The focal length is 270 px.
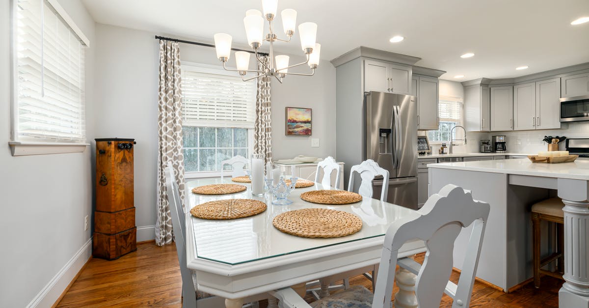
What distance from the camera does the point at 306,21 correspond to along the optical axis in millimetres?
2969

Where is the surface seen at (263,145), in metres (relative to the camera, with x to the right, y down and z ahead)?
(-0.43, -0.12, 3.75)

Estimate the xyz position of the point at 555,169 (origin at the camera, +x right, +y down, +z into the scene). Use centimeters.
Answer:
(188, 11, 195)

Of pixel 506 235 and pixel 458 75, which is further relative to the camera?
pixel 458 75

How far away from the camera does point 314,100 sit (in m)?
4.23

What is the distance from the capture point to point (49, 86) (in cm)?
194

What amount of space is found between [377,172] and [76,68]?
9.17 ft

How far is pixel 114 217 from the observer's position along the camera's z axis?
107 inches

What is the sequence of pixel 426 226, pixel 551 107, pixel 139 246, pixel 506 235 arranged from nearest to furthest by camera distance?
pixel 426 226, pixel 506 235, pixel 139 246, pixel 551 107

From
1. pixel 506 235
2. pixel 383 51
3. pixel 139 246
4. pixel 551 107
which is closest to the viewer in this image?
pixel 506 235

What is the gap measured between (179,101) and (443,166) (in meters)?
2.96

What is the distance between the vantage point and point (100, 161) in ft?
8.99

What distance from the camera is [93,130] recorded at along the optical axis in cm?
292

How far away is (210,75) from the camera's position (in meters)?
3.55

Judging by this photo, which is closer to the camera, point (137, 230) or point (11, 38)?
point (11, 38)

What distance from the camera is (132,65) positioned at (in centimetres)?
316

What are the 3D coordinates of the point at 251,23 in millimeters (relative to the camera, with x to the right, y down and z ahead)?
(-275, -834, 1734)

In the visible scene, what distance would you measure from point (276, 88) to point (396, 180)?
221cm

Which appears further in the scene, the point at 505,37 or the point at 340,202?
the point at 505,37

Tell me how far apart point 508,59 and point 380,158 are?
105 inches

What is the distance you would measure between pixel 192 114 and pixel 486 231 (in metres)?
3.35

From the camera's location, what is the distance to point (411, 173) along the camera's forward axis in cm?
412

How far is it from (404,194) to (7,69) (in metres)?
4.26
